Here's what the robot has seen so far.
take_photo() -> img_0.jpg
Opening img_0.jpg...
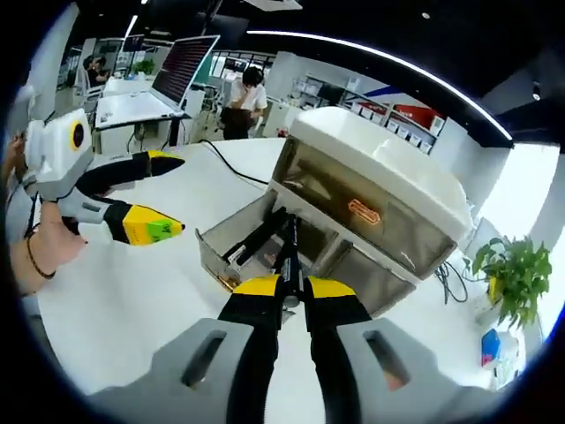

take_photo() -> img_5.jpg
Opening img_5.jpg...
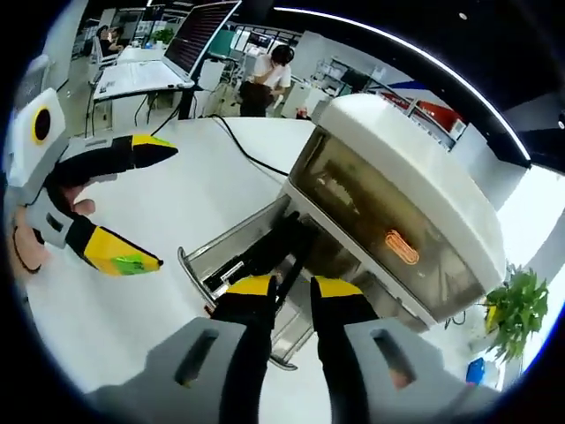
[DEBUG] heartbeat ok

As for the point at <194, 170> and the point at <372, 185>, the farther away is the point at <194, 170>.
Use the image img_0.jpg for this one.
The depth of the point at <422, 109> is three hundred fifty-six centimetres.
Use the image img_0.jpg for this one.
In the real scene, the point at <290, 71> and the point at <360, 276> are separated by six hundred ten centimetres, point to point.
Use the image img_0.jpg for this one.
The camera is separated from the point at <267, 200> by twenty-three centimetres.
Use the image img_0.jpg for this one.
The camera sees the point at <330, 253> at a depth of twenty-one centimetres.
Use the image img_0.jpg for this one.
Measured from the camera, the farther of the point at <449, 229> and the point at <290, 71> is the point at <290, 71>.
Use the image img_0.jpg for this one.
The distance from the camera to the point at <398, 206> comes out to sixteen centimetres.
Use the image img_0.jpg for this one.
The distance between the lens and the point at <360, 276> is twenty centimetres.
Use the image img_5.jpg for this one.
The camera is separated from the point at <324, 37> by three hundred ninety-four centimetres.
